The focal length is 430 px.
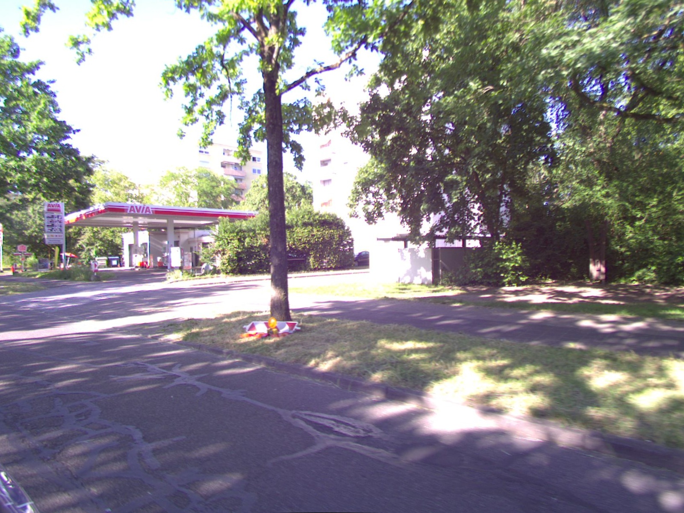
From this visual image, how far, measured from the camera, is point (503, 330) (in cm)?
778

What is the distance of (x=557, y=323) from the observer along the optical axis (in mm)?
8250

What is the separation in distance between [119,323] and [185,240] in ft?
133

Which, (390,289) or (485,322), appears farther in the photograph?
(390,289)

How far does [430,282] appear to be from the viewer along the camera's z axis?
59.8 ft

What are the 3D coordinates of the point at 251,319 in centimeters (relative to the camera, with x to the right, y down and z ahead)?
(-203, 137, 944)

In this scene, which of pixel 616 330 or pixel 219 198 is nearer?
pixel 616 330

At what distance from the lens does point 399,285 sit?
18670 millimetres

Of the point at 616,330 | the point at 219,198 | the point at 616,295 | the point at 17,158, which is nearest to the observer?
the point at 616,330

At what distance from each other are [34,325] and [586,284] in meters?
18.4

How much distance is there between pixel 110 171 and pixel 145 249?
3372 cm

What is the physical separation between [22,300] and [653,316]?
891 inches

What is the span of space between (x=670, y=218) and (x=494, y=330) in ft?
47.1

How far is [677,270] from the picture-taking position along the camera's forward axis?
1644cm

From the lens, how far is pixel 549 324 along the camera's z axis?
8.20 meters

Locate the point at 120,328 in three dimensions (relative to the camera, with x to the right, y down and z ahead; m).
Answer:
(-5.25, 1.66, 9.95)

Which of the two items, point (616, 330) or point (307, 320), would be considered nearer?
point (616, 330)

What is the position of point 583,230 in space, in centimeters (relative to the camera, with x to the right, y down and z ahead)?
(1031, -109, 1857)

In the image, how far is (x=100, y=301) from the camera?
16.4 m

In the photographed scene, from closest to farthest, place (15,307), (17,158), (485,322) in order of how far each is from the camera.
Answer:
1. (485,322)
2. (15,307)
3. (17,158)

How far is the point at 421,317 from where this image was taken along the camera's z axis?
9.40 m

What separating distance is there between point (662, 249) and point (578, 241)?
10.5ft

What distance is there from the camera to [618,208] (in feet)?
62.6
